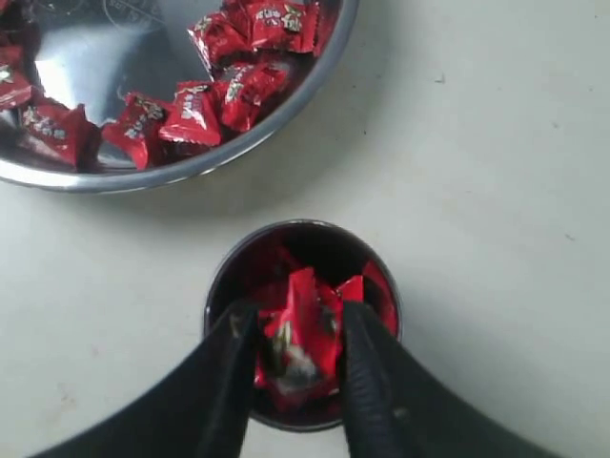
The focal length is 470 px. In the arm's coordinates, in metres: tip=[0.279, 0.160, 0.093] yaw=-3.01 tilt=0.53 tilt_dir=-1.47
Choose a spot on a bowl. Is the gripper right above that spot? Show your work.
Bowl: pixel (322, 245)
Spot straight below the gripper: (293, 312)
Error right in the picture ≈ 0.009 m
Error up in the picture ≈ 0.027 m
Picture right, in the arm's axes = (cos(yaw), sin(yaw)) = (cos(-3.01), sin(-3.01)) = (-0.991, -0.131)
Picture up, in the arm's axes = (-sin(yaw), cos(yaw)) = (0.131, -0.991)
Move = error right · picture right + error up · picture up = 0.009 · (-0.991, -0.131) + 0.027 · (0.131, -0.991) = (-0.005, -0.028) m
Goal = tip + move = (0.279, 0.160) + (-0.005, -0.028) = (0.274, 0.132) m
Length of the move = √((-0.005)² + (-0.028)²) = 0.028 m
Lined up (within 0.02 m)? 0.028 ≥ 0.02, so no
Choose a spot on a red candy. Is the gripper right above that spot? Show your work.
Red candy: pixel (134, 133)
Spot straight below the gripper: (293, 312)
Error right in the picture ≈ -0.072 m
Error up in the picture ≈ 0.079 m
Picture right, in the arm's axes = (cos(yaw), sin(yaw)) = (cos(-3.01), sin(-3.01)) = (-0.991, -0.131)
Picture up, in the arm's axes = (-sin(yaw), cos(yaw)) = (0.131, -0.991)
Move = error right · picture right + error up · picture up = -0.072 · (-0.991, -0.131) + 0.079 · (0.131, -0.991) = (0.082, -0.069) m
Goal = tip + move = (0.279, 0.160) + (0.082, -0.069) = (0.361, 0.091) m
Length of the move = √(0.082² + (-0.069)²) = 0.107 m
Lined up (within 0.02 m)? 0.107 ≥ 0.02, so no
